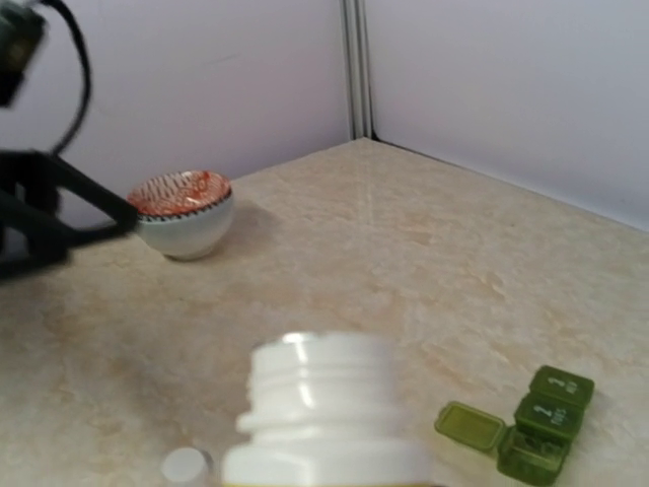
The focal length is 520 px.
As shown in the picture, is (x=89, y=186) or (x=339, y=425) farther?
(x=89, y=186)

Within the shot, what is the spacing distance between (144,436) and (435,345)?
9.36 inches

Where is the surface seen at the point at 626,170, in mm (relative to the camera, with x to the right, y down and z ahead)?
(367, -87, 562)

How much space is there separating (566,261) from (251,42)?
0.565 metres

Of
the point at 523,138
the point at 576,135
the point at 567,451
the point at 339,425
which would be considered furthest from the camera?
the point at 523,138

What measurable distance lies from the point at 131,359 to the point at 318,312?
0.173 m

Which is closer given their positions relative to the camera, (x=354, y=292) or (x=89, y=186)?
(x=89, y=186)

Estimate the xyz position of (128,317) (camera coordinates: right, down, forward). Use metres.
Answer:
(-0.188, 0.072, 0.490)

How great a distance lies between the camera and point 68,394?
399 millimetres

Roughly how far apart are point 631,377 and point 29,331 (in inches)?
21.59

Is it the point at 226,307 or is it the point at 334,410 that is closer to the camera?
the point at 334,410

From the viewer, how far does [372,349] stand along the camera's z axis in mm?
78

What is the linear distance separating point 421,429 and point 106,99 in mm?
601

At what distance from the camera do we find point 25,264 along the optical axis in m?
0.194

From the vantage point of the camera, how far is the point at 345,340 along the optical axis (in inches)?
3.03

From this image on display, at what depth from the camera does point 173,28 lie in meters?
0.700

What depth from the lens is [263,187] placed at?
2.458ft

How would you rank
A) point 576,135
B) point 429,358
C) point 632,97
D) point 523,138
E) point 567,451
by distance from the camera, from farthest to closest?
point 523,138
point 576,135
point 632,97
point 429,358
point 567,451

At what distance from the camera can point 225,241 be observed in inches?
24.03

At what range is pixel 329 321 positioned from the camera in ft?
1.501

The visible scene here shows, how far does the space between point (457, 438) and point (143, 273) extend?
1.285 ft

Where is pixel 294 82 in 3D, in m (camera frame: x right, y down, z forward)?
(-0.042, -0.272, 0.851)

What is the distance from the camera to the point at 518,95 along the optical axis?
0.656 m
